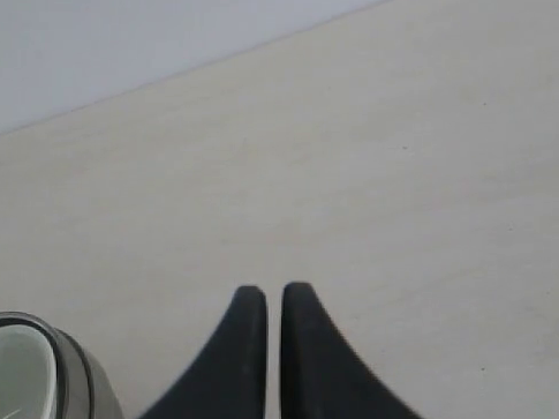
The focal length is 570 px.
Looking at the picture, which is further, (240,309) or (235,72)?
(235,72)

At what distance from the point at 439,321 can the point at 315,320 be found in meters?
0.216

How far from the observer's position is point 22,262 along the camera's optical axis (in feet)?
1.524

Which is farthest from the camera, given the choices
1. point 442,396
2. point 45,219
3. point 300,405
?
point 45,219

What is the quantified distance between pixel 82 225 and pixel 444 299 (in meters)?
0.298

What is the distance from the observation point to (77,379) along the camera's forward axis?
0.264 metres

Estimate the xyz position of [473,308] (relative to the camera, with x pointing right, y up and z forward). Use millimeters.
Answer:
(98, -50, 295)

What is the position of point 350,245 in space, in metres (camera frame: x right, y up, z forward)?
(0.043, -0.022, 0.348)

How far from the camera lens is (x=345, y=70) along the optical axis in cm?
46.3

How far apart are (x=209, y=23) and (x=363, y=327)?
324mm

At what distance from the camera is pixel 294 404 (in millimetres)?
82

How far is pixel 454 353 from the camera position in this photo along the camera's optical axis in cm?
28.4

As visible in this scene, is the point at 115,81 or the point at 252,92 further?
the point at 115,81

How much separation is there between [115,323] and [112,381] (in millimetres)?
41

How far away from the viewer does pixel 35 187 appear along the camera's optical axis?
1.745 ft

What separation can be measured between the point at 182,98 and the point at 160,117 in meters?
0.028

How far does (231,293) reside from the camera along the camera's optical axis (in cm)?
36.0

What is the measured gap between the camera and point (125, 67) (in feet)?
1.796

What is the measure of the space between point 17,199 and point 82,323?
0.195 meters

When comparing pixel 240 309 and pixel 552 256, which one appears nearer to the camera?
pixel 240 309

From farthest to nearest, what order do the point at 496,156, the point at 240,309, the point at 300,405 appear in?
the point at 496,156 > the point at 240,309 > the point at 300,405

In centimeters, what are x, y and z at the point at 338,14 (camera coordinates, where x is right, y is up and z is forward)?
(5.3, 17.5, 50.2)

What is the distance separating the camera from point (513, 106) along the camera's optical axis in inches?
14.51
